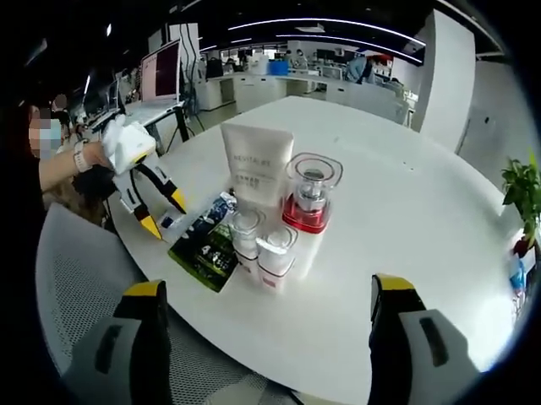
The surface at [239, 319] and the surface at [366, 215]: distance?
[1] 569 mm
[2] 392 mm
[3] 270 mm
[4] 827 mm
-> 3
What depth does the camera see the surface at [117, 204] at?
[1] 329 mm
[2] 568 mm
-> 1
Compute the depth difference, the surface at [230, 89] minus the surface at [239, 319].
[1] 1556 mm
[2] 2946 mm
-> 2
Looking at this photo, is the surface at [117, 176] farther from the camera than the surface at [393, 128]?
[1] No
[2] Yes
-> 1
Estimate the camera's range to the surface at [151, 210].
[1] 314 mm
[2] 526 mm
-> 1
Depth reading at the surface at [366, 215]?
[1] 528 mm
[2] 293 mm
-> 2
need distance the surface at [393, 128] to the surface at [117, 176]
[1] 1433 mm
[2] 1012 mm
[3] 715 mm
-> 2
